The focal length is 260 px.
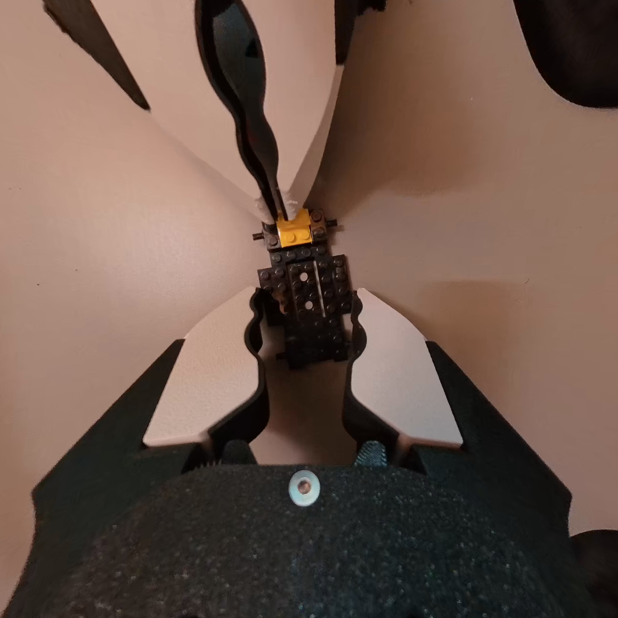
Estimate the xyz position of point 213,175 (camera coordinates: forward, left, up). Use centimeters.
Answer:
(9.9, 3.7, 5.1)

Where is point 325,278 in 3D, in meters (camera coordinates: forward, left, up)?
(0.141, -0.009, 0.016)

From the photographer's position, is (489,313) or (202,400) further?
(489,313)

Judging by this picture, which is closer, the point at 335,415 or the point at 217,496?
the point at 217,496

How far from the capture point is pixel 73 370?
0.150m

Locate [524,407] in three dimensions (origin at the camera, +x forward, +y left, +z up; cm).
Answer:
(15.4, -12.8, -5.8)

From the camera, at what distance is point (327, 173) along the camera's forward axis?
0.461ft

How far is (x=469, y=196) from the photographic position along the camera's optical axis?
0.142 meters

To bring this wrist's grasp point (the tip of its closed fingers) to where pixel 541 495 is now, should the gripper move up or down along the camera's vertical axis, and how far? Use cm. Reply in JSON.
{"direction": "down", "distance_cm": 4.7}

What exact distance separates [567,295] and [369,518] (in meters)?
0.176

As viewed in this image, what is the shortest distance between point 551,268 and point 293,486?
0.584ft

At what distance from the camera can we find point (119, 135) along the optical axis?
13.8 cm

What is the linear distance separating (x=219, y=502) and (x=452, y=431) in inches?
2.13

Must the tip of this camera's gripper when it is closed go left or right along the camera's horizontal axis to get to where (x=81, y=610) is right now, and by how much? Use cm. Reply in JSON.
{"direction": "left", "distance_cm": 3.0}

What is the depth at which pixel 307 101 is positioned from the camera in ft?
0.267

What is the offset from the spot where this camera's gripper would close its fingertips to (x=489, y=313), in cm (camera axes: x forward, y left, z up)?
(0.5, -10.4, -1.2)

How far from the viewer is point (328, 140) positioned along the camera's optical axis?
5.46 inches

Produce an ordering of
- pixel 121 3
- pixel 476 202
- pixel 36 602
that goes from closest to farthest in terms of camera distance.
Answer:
pixel 36 602 < pixel 121 3 < pixel 476 202

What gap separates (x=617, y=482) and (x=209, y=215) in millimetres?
289

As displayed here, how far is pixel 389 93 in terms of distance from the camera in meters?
0.136

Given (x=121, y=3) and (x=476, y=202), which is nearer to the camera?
(x=121, y=3)

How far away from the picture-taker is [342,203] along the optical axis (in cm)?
14.2

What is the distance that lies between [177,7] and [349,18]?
44 mm

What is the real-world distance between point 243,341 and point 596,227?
0.197 metres

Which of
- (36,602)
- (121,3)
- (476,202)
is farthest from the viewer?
(476,202)

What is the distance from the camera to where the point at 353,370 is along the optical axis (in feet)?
0.262

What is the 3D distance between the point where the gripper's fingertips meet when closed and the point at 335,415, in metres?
0.075
